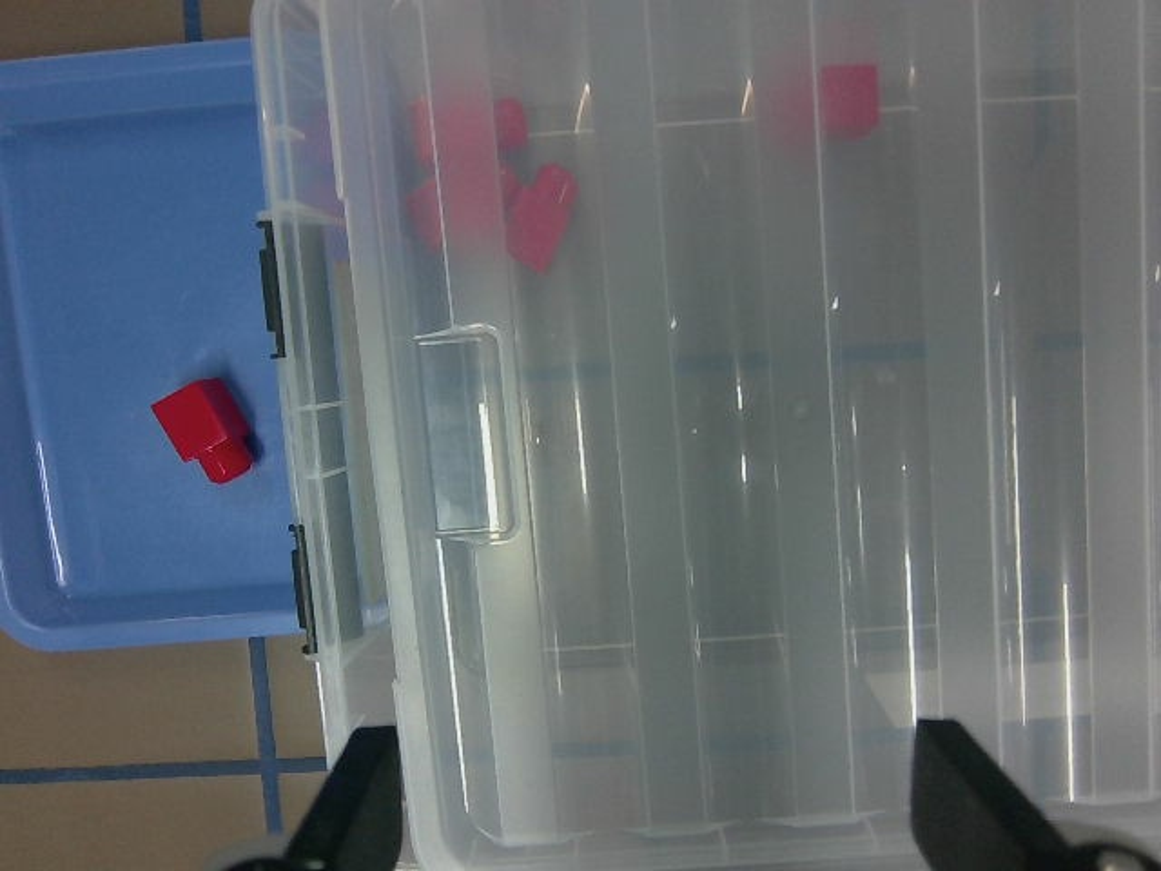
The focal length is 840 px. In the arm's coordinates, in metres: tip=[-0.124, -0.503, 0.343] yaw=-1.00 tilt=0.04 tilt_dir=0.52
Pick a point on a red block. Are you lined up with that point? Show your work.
Red block: at (204, 421)
Where the gripper would land: (609, 494)
Error right in the image ~ -0.228 m
Error up in the image ~ 0.049 m
Image right, in the arm's axes = (cos(yaw), sin(yaw)) = (cos(-1.00), sin(-1.00)) = (0.540, -0.841)
Image up, in the arm's axes = (-sin(yaw), cos(yaw)) = (0.841, 0.540)
Move = error right * image right + error up * image up = -0.228 * (0.540, -0.841) + 0.049 * (0.841, 0.540) = (-0.082, 0.218) m
Goal = tip + move = (-0.124, -0.503) + (-0.082, 0.218) = (-0.206, -0.285) m
Distance to move = sqrt((-0.082)**2 + 0.218**2) = 0.233 m
Lined up (within 0.02 m)? 0.233 >= 0.02, so no
